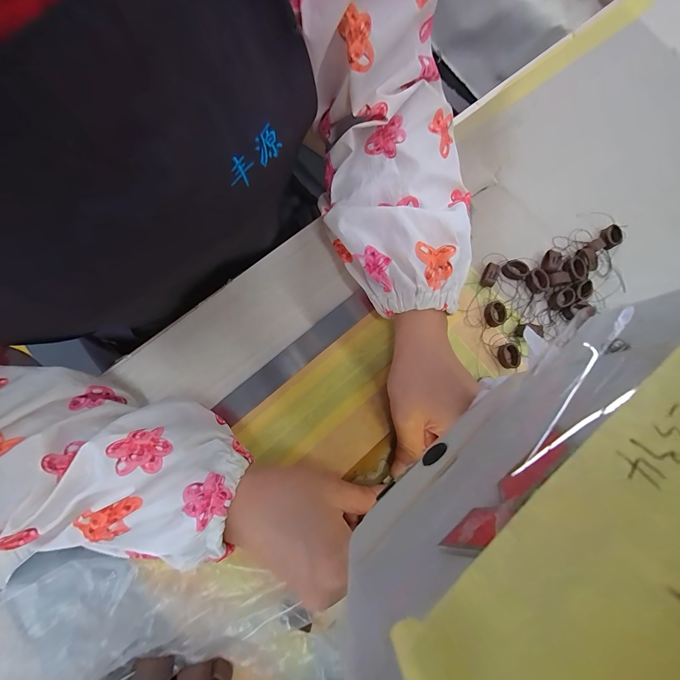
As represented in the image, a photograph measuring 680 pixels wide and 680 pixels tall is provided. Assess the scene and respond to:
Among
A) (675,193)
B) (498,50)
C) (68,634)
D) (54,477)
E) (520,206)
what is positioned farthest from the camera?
(498,50)

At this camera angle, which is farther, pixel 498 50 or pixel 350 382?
pixel 498 50

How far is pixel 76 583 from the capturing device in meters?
0.20

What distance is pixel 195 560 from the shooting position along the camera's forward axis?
0.17 m

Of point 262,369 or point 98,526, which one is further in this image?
point 262,369

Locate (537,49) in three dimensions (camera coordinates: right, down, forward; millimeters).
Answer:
(303, -447, 458)

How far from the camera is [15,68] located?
0.351ft

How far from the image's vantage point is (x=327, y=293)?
0.869 feet

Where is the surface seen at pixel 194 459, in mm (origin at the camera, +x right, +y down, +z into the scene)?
(-84, 69, 172)

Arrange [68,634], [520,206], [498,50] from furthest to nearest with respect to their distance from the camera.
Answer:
[498,50] → [520,206] → [68,634]

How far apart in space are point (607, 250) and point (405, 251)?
230mm

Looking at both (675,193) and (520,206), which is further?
(675,193)

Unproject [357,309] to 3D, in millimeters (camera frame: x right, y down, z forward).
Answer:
(16, -29, 278)

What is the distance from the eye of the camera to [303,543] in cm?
15.8

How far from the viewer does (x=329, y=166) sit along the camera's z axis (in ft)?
0.78

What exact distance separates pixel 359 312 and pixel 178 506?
19.5cm

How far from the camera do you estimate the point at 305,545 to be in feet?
0.52

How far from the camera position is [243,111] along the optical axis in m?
0.15

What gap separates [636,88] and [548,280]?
42.3 cm

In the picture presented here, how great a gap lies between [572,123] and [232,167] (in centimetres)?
66.2

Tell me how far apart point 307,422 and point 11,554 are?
23.1cm

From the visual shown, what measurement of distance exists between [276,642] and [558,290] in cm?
34.4

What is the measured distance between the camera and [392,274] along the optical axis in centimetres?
20.3
